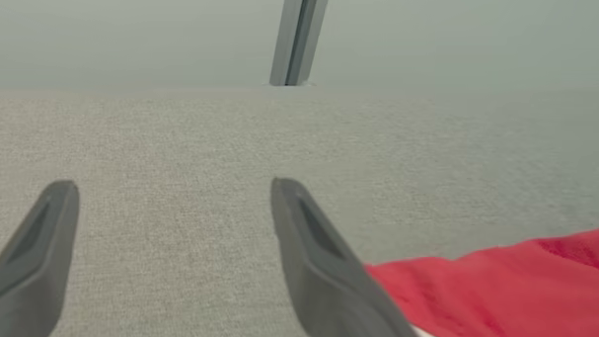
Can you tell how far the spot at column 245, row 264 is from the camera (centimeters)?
23.6 cm

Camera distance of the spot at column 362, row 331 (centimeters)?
7.4 cm

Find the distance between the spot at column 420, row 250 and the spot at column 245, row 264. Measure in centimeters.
9.5 cm

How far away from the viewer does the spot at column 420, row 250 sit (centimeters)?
27.3 cm

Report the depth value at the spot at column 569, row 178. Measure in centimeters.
37.8 cm

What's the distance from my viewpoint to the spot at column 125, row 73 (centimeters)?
64.4 cm

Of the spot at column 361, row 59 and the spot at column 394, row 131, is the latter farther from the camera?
no

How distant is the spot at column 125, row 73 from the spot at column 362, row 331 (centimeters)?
64.2 cm

